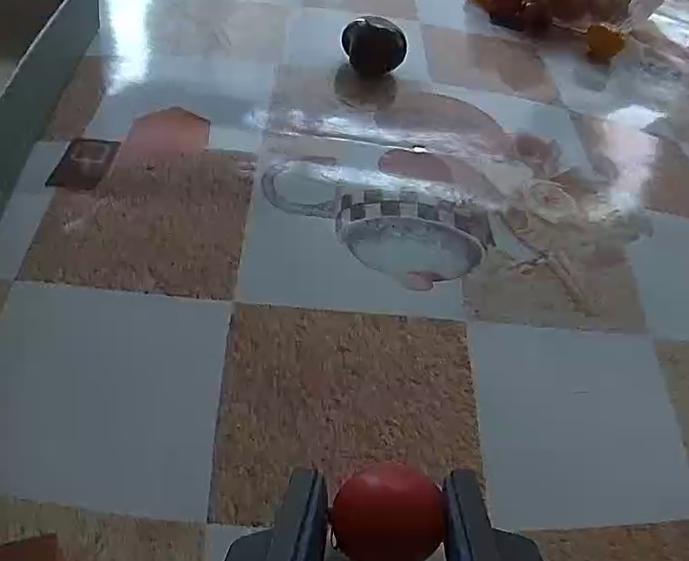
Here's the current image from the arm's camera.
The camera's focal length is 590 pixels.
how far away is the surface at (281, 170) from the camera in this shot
The surface at (281, 170) sits about 0.195 meters away.

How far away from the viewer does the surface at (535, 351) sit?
Its depth is about 0.162 meters.

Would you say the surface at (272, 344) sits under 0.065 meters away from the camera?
No.

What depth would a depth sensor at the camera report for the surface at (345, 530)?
It's 0.099 meters away.

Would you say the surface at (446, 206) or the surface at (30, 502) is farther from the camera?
The surface at (446, 206) is further away.

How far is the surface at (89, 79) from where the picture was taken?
Approximately 0.218 meters.

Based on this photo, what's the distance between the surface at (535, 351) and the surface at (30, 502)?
0.139 meters

